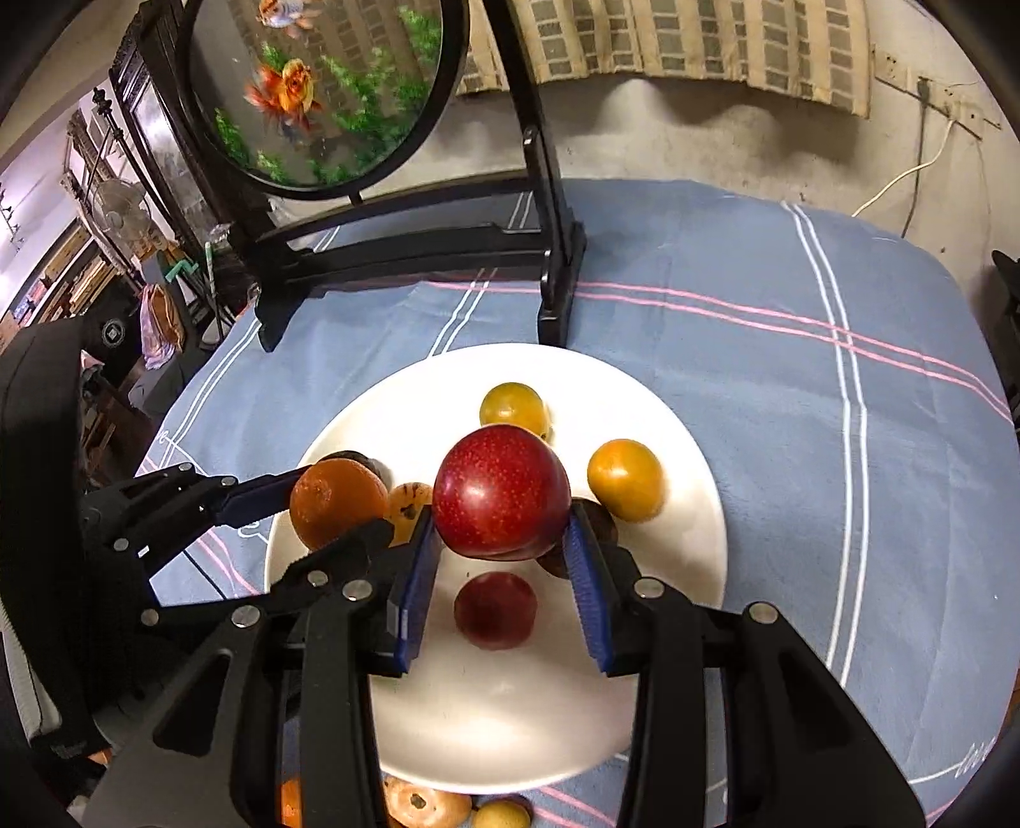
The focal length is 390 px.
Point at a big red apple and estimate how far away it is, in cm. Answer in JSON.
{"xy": [503, 492], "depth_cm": 9.9}
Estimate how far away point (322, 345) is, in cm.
35.6
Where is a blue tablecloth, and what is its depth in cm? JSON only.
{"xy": [830, 447], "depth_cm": 16.9}
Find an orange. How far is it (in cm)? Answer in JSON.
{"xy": [338, 502], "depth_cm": 14.6}
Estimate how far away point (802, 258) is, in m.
0.24
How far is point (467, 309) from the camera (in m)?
0.33
